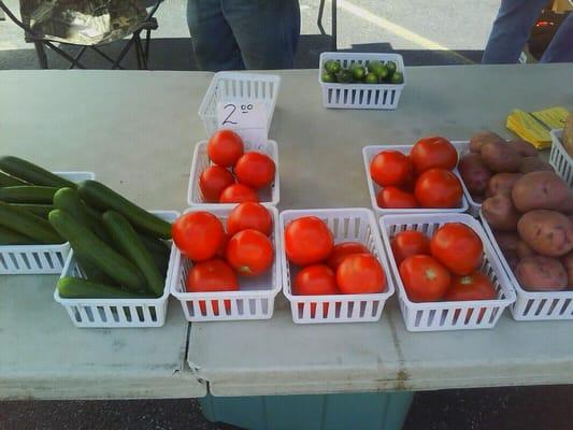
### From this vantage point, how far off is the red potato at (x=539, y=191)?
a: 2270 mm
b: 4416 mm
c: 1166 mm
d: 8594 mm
c

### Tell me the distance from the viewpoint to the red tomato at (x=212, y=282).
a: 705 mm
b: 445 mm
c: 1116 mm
c

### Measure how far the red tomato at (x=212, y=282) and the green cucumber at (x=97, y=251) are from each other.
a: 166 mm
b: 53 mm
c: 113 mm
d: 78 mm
a

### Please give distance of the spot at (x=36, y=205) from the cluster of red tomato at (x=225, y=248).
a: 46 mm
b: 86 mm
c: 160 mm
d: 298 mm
d

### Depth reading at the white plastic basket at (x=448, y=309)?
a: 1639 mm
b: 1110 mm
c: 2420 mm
b

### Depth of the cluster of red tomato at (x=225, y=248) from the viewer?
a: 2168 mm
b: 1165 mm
b

